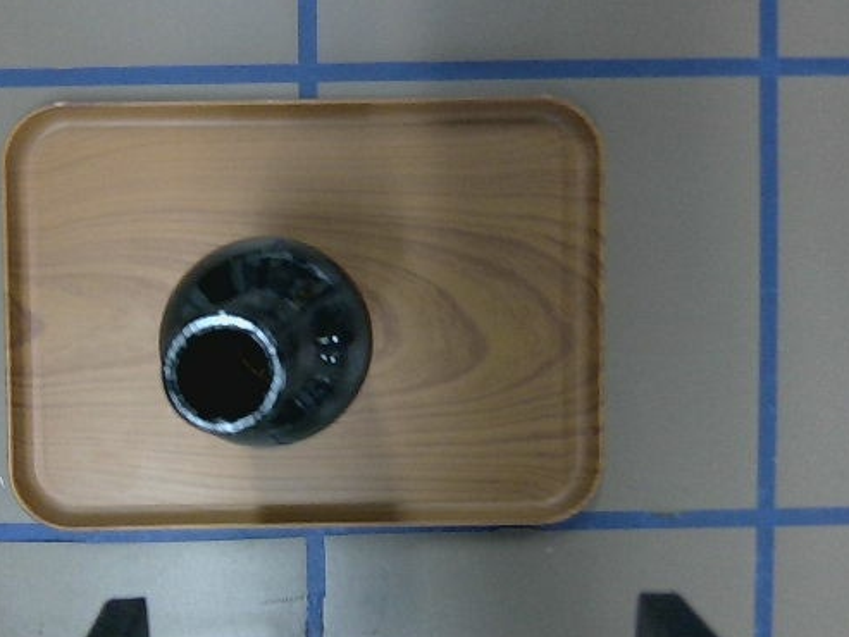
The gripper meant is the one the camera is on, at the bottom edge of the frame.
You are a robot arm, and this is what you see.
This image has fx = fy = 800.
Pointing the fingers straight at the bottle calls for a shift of 3.0 cm to the left and 5.0 cm up.
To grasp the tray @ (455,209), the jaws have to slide right.
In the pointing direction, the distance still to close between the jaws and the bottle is 7.3 cm.
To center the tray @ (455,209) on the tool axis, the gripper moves 5.6 cm to the right and 9.2 cm up.
